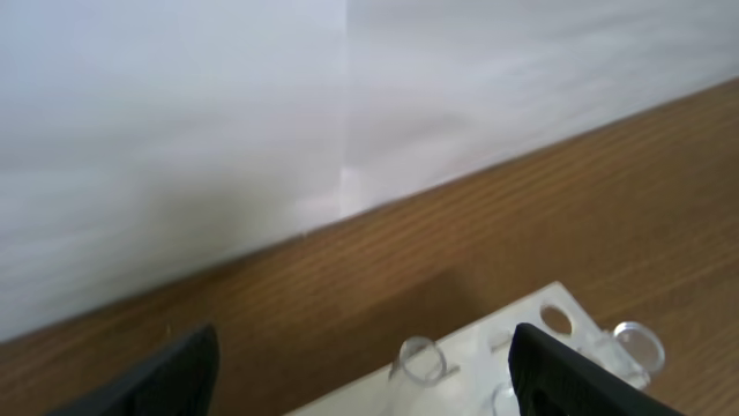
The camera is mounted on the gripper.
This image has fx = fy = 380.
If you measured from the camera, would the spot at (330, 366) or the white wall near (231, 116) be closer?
white wall near (231, 116)
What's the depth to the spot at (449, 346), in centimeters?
16.3
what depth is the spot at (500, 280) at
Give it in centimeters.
28.9
